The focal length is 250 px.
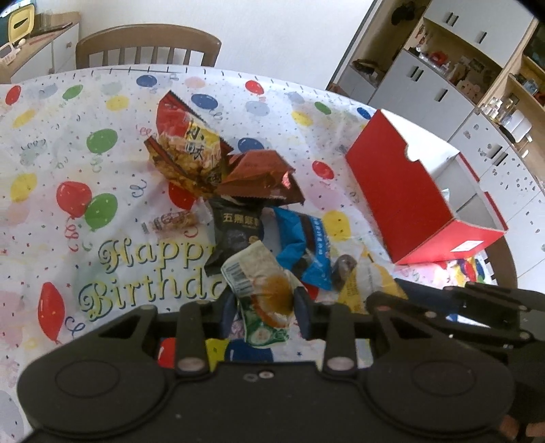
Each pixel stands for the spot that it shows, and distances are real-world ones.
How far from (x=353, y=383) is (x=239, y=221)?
7.00 inches

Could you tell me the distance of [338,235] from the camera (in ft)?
0.955

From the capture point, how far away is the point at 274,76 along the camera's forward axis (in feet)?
3.666

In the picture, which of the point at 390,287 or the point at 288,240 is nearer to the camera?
the point at 390,287

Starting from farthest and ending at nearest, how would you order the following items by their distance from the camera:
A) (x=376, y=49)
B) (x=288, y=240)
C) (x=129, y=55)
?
(x=376, y=49) > (x=129, y=55) > (x=288, y=240)

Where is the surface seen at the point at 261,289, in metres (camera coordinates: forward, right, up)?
(0.142, -0.003, -0.033)

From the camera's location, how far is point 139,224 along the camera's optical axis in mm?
216

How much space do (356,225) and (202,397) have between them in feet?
0.964

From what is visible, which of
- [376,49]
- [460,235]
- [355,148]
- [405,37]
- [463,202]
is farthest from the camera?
[376,49]

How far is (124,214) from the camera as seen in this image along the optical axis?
0.698 feet

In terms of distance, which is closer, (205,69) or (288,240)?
(288,240)

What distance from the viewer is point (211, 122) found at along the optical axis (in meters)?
0.337

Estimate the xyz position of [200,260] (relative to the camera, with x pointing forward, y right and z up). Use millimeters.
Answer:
(219, -60, -26)

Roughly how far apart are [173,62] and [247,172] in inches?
27.03

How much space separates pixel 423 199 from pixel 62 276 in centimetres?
37.4

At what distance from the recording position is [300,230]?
0.749ft

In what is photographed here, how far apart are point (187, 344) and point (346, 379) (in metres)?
0.046

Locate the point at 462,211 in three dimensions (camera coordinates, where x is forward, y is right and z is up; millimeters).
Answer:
(417, 411, 44)

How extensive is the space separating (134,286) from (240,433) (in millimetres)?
180

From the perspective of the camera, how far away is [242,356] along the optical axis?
0.607 ft

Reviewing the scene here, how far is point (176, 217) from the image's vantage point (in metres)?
0.220

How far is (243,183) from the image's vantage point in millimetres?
228

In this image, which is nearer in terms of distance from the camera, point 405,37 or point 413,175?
point 413,175
